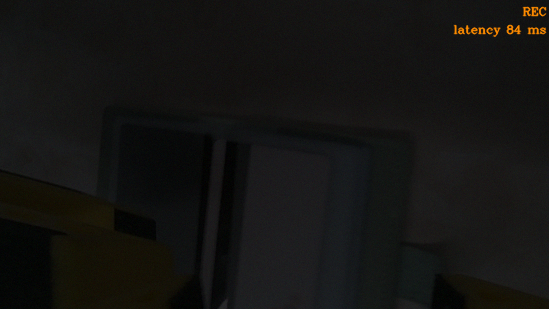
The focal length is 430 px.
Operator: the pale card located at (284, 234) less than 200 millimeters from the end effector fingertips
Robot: Yep
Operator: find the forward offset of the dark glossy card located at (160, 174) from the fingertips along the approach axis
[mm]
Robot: For the fingertips to be even with the dark glossy card located at (160, 174), the arm must advance 110 millimeters.
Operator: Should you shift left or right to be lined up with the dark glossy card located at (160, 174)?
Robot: The dark glossy card located at (160, 174) lies to the gripper's left.
